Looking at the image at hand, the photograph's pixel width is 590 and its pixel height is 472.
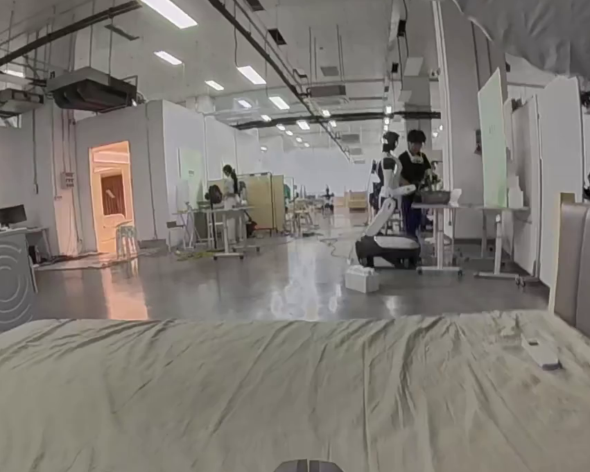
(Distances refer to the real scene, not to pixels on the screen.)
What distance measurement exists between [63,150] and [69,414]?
8074 millimetres

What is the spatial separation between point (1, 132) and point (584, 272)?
8.887 m

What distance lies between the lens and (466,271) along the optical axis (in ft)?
12.851

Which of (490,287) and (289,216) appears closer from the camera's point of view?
(490,287)

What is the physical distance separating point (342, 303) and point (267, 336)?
205.6cm

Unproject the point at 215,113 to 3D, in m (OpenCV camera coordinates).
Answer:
(-1.637, -2.581, 7.934)

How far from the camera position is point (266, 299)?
3406 mm

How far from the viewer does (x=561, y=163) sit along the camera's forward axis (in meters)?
2.494

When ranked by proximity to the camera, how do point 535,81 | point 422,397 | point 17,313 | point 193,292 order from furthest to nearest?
point 535,81 → point 193,292 → point 17,313 → point 422,397

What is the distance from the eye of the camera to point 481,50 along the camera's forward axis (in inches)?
211.06

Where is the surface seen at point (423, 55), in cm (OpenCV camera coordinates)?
(237.4, -350.8, 684.3)

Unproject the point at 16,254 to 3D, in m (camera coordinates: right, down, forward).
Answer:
(-2.092, 0.059, 2.496)

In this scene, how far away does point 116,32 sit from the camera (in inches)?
264.75

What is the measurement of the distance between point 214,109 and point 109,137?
87.38 inches

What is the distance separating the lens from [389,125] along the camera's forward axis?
715.7cm

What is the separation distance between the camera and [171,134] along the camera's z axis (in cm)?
725.3

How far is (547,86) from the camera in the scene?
8.845 ft

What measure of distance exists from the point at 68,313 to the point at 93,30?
5.990 m

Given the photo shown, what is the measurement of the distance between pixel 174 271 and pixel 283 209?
266.0 centimetres

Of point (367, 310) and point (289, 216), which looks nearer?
point (367, 310)

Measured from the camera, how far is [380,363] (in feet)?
2.704

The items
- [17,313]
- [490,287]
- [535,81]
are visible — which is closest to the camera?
[17,313]
